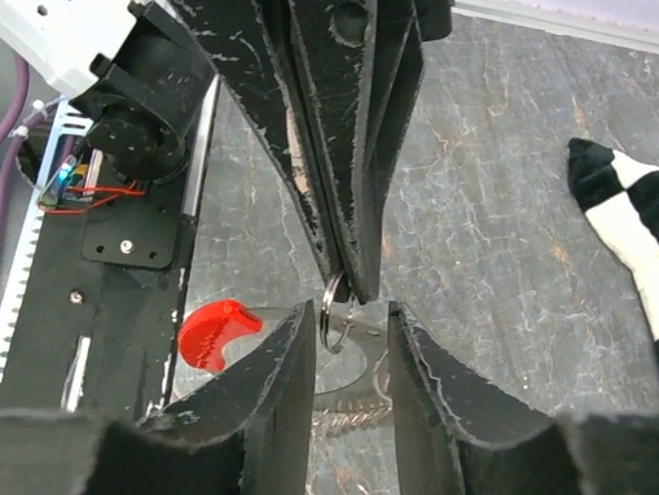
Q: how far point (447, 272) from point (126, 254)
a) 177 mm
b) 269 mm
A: b
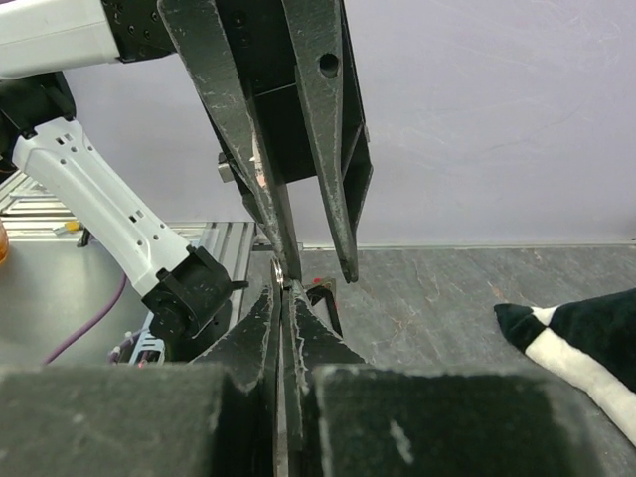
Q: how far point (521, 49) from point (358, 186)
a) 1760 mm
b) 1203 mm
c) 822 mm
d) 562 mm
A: d
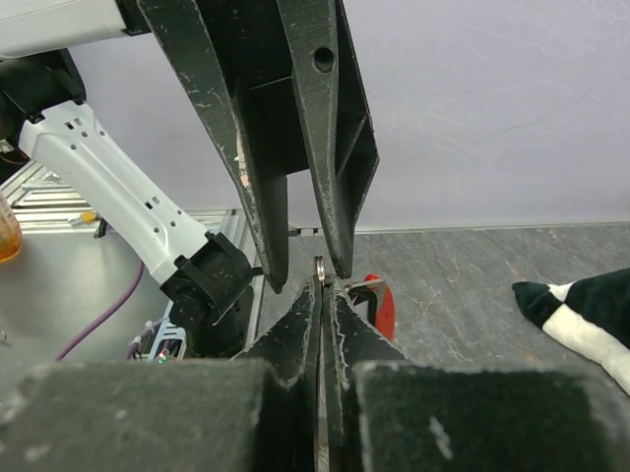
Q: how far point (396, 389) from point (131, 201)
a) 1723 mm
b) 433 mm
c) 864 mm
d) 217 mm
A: b
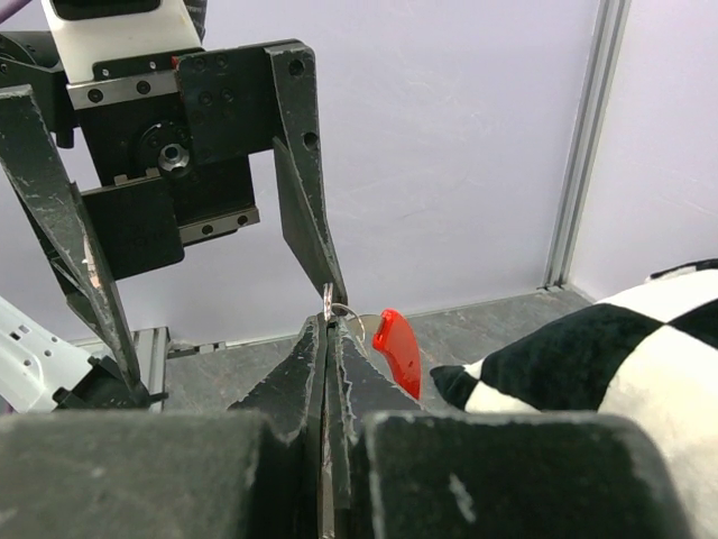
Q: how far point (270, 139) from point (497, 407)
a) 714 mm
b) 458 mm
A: b
